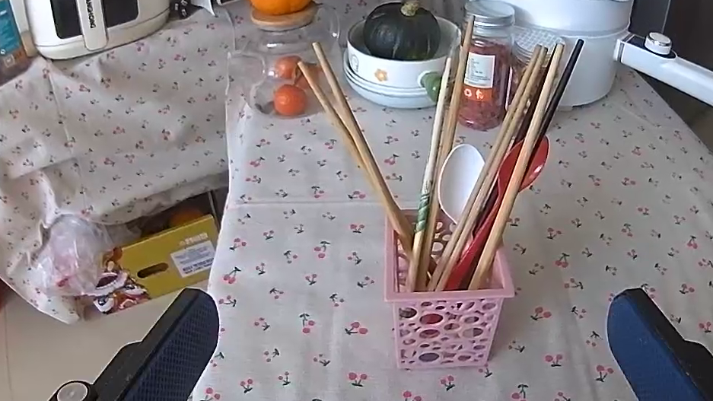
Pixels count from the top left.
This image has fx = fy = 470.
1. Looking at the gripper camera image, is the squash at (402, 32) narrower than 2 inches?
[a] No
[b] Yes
[a]
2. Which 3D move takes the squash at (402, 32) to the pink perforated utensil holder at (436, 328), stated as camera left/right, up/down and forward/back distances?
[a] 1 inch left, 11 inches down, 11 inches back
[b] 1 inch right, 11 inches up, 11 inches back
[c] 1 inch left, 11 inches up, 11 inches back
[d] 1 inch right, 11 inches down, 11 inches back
[d]
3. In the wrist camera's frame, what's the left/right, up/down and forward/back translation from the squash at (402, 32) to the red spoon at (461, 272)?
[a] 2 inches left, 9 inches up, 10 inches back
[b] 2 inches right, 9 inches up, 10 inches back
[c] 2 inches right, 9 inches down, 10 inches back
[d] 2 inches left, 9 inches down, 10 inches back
[c]
